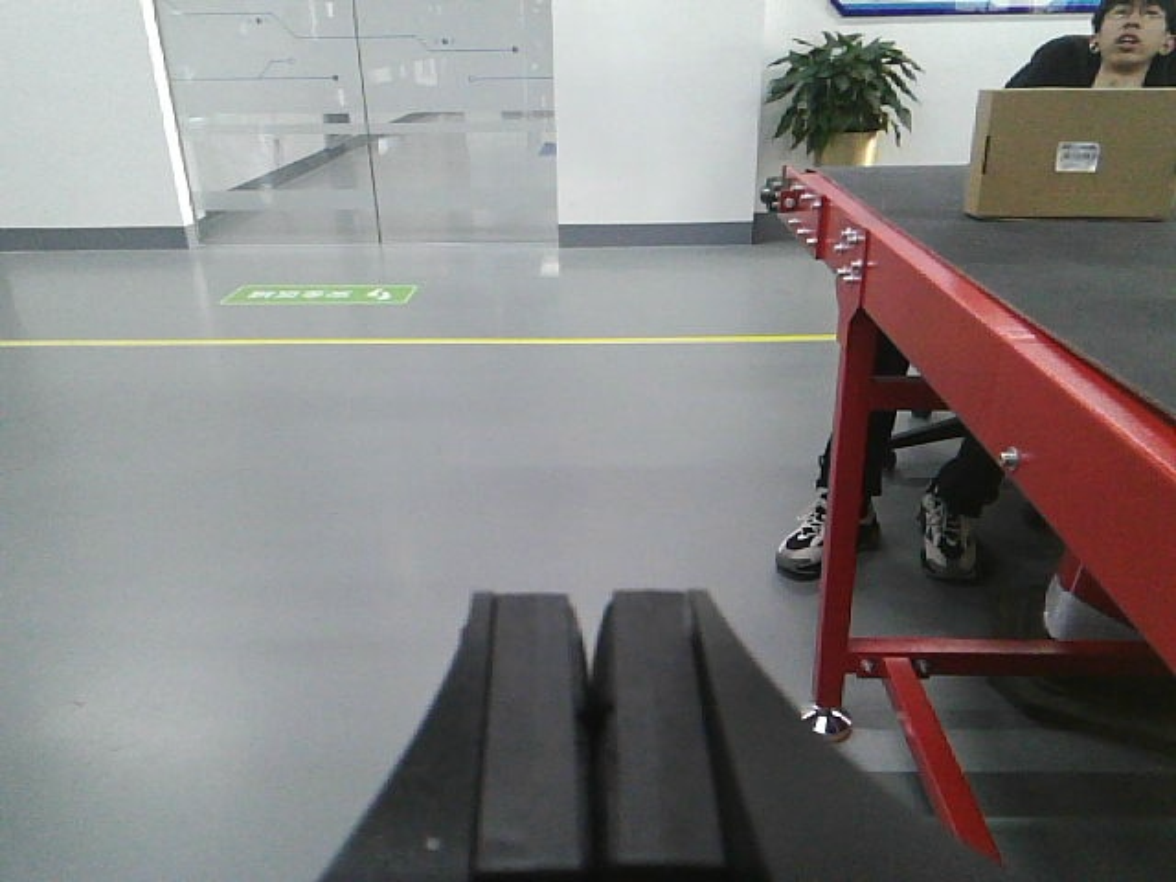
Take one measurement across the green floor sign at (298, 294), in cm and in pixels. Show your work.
Real size ≈ 72.7 cm
Edge pixels: (228, 294), (412, 294)
Size in pixels = 412 − 228 = 184 px
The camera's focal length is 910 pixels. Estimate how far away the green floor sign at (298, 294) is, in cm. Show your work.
Depth = focal length × real size ÷ size in pixels = 910 × 72.7 ÷ 184 = 359.5 cm
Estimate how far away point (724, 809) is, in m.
0.08
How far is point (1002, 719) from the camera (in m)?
1.40
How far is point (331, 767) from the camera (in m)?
1.33
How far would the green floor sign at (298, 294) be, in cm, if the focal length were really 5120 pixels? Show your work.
Depth = focal length × real size ÷ size in pixels = 5120 × 72.7 ÷ 184 = 2023.0 cm
